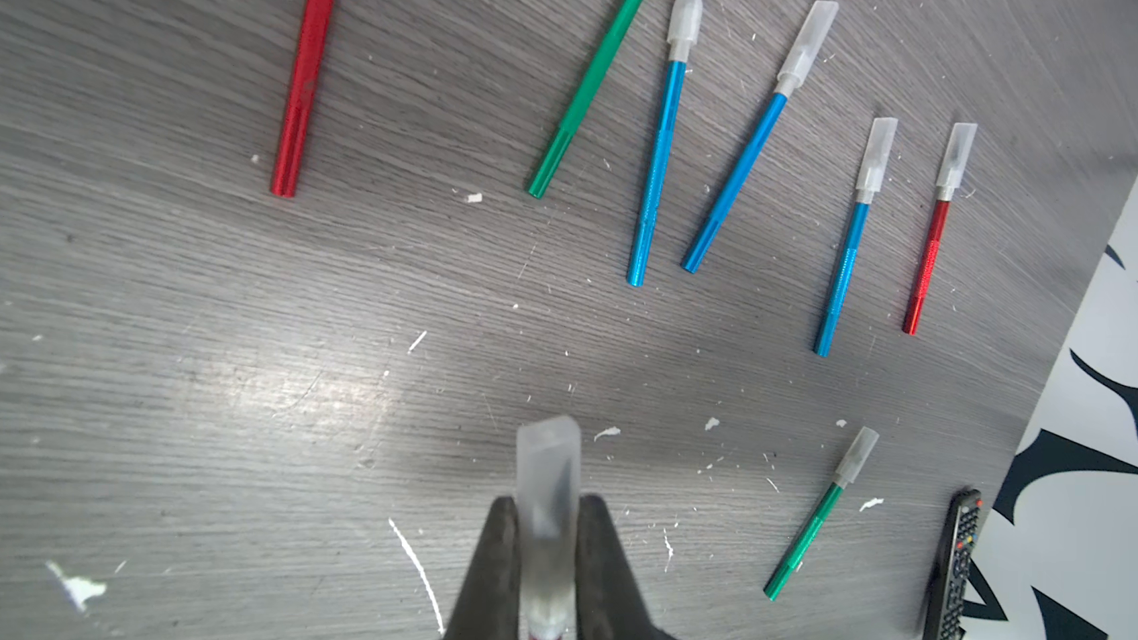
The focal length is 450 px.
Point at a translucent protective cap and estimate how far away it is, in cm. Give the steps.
Location: (851, 463)
Opposite edges: (839, 485), (872, 429)
Size in the image = sqrt((872 - 839)^2 + (485 - 429)^2) = 65 px
Actual size: about 4.7 cm
Depth = focal length * actual size / size in the image = 450 * 4.7 / 65 = 32.5 cm
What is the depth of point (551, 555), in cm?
8.4
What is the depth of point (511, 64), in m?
0.169
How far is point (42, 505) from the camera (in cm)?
13.7
